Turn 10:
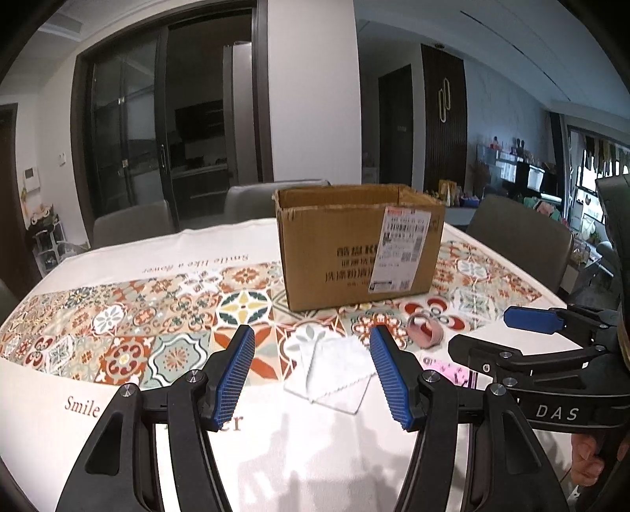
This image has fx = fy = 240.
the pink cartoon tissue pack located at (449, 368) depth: 21 cm
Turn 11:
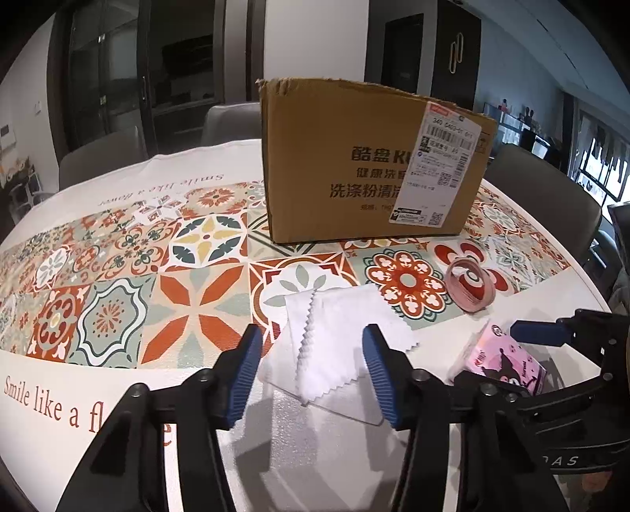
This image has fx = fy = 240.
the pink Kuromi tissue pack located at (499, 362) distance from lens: 11 cm
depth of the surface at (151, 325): 16 cm
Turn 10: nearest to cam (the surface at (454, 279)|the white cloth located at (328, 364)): the white cloth located at (328, 364)
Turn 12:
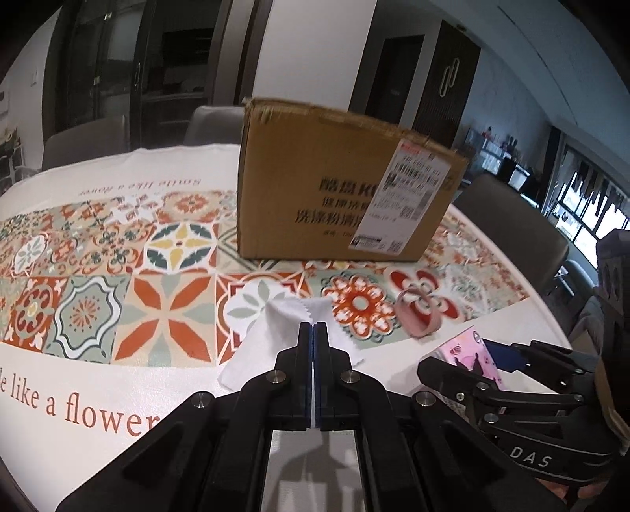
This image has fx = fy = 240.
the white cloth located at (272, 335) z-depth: 18 cm
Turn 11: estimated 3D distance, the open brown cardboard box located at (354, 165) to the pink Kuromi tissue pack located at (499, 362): 18 cm
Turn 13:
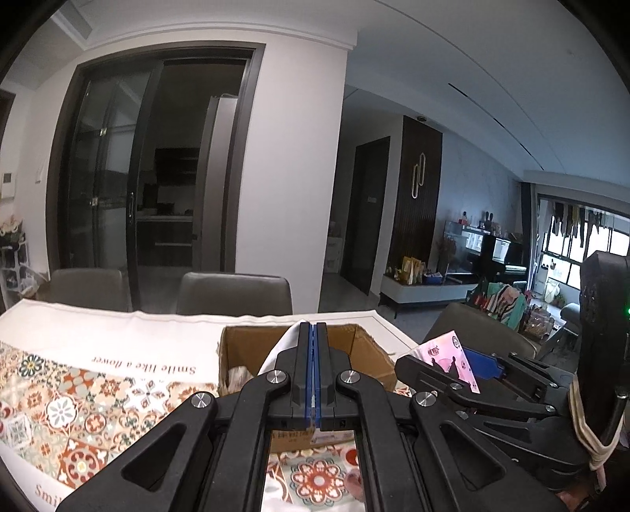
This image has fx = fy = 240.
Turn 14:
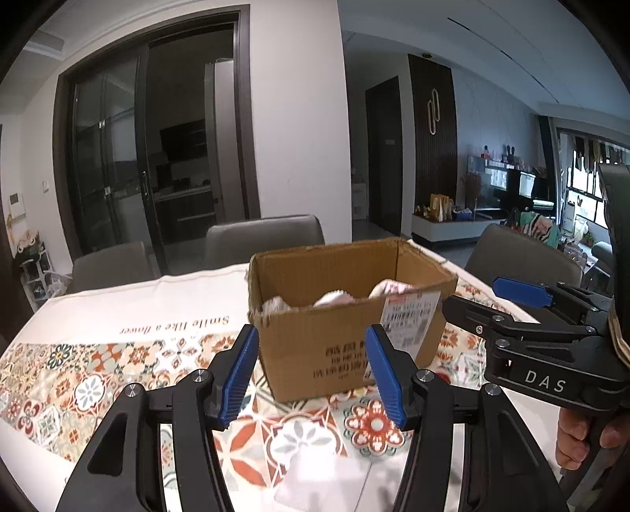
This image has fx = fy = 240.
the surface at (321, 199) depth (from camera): 148 cm
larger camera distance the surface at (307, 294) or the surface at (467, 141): the surface at (467, 141)
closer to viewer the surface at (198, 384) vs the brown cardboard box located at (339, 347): the surface at (198, 384)
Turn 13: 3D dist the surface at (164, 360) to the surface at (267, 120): 138 cm
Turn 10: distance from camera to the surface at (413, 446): 16 cm
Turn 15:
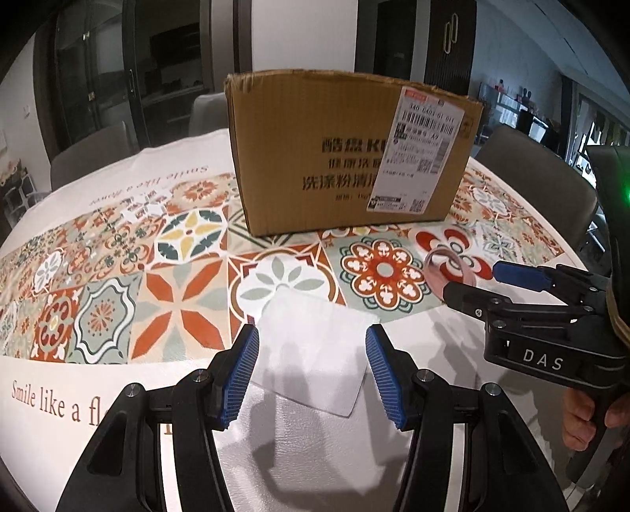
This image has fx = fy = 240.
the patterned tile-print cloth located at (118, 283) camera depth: 19 cm
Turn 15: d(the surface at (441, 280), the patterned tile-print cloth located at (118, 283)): 31 cm
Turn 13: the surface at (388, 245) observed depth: 270 cm
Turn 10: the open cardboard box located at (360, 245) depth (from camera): 30 cm
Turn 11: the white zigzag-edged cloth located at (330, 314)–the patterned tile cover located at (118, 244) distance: 27 cm
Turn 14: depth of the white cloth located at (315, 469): 19 cm
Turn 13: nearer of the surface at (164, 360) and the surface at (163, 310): the surface at (164, 360)
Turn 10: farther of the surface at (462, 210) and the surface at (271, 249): the surface at (462, 210)
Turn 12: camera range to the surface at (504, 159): 248 cm
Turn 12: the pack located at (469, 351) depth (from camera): 13 cm
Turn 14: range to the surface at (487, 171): 242 cm
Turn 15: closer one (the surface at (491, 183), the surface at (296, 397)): the surface at (296, 397)
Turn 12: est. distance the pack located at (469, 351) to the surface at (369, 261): 17 cm
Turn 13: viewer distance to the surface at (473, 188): 286 cm
